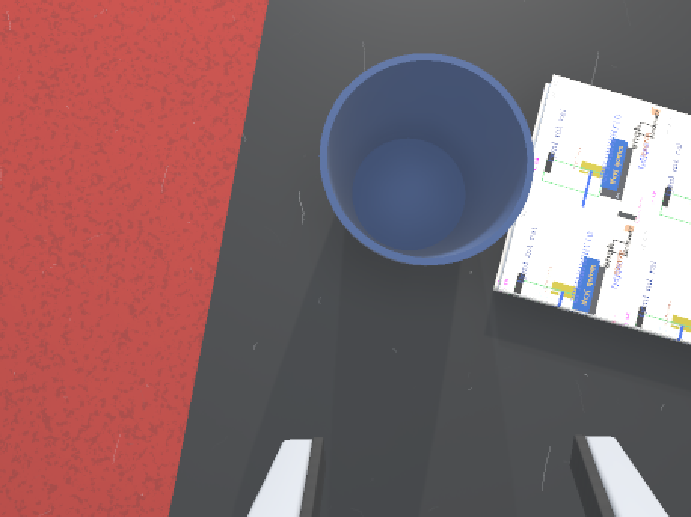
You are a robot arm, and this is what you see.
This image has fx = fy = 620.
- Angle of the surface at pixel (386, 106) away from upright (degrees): 6
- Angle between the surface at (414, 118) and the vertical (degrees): 7
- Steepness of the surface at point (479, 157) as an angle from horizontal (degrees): 83
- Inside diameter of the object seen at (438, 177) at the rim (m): 0.09
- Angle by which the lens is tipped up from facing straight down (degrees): 3
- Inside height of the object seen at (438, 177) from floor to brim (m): 0.10
